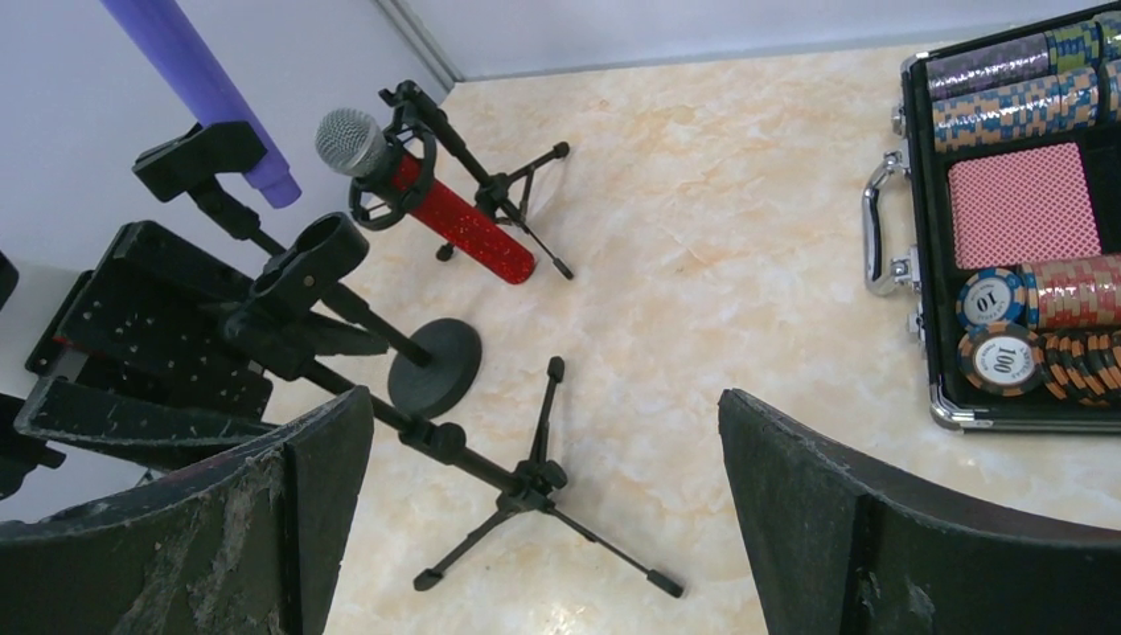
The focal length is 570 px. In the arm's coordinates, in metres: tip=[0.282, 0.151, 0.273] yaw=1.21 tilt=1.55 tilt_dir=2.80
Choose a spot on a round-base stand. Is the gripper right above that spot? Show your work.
Round-base stand: at (430, 386)
Where the gripper would land: (769, 605)
Offset right in the image ≈ -0.267 m
Offset up in the image ≈ 0.218 m
Image right, in the arm's axes = (cos(yaw), sin(yaw)) = (cos(1.21), sin(1.21)) = (0.353, 0.936)
Image up, in the arm's axes = (-sin(yaw), cos(yaw)) = (-0.936, 0.353)
Move = offset right × image right + offset up × image up = -0.267 × (0.353, 0.936) + 0.218 × (-0.936, 0.353) = (-0.298, -0.173) m
Target = tip + move = (0.282, 0.151) + (-0.298, -0.173) = (-0.016, -0.022) m
Length of the move = √((-0.298)² + (-0.173)²) = 0.345 m
Lined up (within 0.02 m)? 0.345 ≥ 0.02, so no
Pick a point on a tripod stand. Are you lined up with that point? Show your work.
Tripod stand: at (266, 330)
Where the gripper would land: (769, 605)
Offset right in the image ≈ -0.149 m
Offset up in the image ≈ 0.082 m
Image right, in the arm's axes = (cos(yaw), sin(yaw)) = (cos(1.21), sin(1.21)) = (0.353, 0.936)
Image up, in the arm's axes = (-sin(yaw), cos(yaw)) = (-0.936, 0.353)
Move = offset right × image right + offset up × image up = -0.149 × (0.353, 0.936) + 0.082 × (-0.936, 0.353) = (-0.129, -0.111) m
Target = tip + move = (0.282, 0.151) + (-0.129, -0.111) = (0.153, 0.040) m
Length of the move = √((-0.129)² + (-0.111)²) = 0.170 m
Lined up (within 0.02 m)? 0.170 ≥ 0.02, so no
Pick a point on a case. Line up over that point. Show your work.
Case: at (966, 409)
Where the gripper would land: (769, 605)
Offset right in the image ≈ 0.130 m
Offset up in the image ≈ 0.076 m
Image right, in the arm's axes = (cos(yaw), sin(yaw)) = (cos(1.21), sin(1.21)) = (0.353, 0.936)
Image up, in the arm's axes = (-sin(yaw), cos(yaw)) = (-0.936, 0.353)
Move = offset right × image right + offset up × image up = 0.130 × (0.353, 0.936) + 0.076 × (-0.936, 0.353) = (-0.025, 0.149) m
Target = tip + move = (0.282, 0.151) + (-0.025, 0.149) = (0.257, 0.300) m
Length of the move = √((-0.025)² + 0.149²) = 0.151 m
Lined up before the move (within 0.02 m)? 0.151 ≥ 0.02, so no
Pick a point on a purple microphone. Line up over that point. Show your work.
Purple microphone: at (270, 175)
Where the gripper would land: (769, 605)
Offset right in the image ≈ -0.230 m
Offset up in the image ≈ 0.251 m
Image right, in the arm's axes = (cos(yaw), sin(yaw)) = (cos(1.21), sin(1.21)) = (0.353, 0.936)
Image up, in the arm's axes = (-sin(yaw), cos(yaw)) = (-0.936, 0.353)
Move = offset right × image right + offset up × image up = -0.230 × (0.353, 0.936) + 0.251 × (-0.936, 0.353) = (-0.316, -0.127) m
Target = tip + move = (0.282, 0.151) + (-0.316, -0.127) = (-0.034, 0.024) m
Length of the move = √((-0.316)² + (-0.127)²) = 0.341 m
Lined up before the move (within 0.02 m)? 0.341 ≥ 0.02, so no
